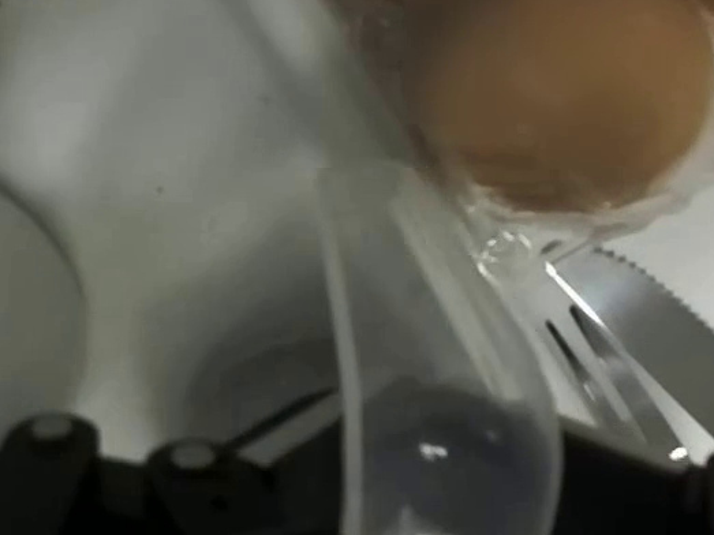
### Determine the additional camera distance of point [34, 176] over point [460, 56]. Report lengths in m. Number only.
0.039

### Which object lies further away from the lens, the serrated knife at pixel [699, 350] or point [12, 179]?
serrated knife at pixel [699, 350]

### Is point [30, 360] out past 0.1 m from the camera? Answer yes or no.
Yes.

